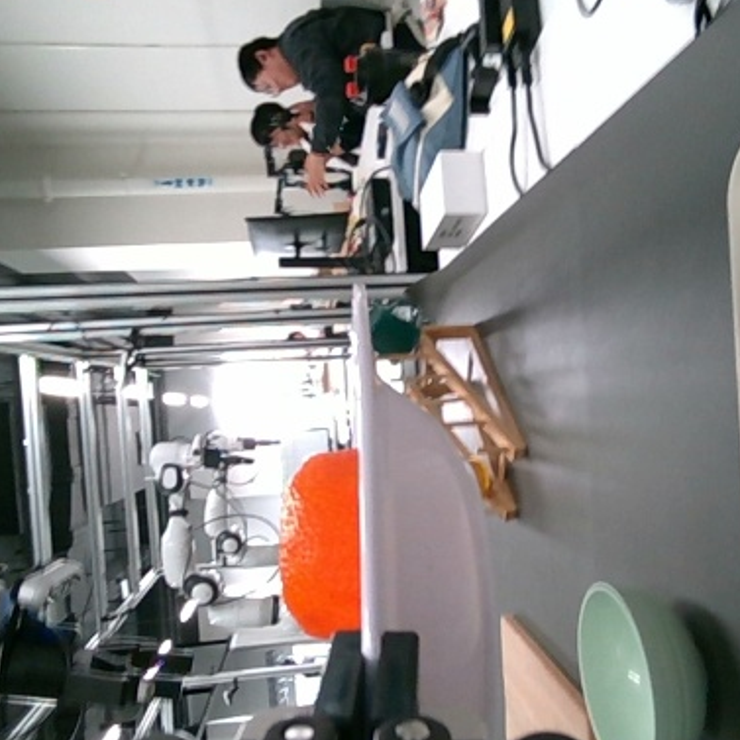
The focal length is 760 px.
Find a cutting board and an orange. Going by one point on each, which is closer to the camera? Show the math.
Cutting board: at (542, 695), depth ≈ 85.7 cm
Orange: at (318, 548), depth ≈ 22.3 cm
Depths: 22.3 < 85.7
Closer to the camera: orange
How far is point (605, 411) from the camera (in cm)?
66.7
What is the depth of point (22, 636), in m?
0.733
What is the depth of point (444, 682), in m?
0.169
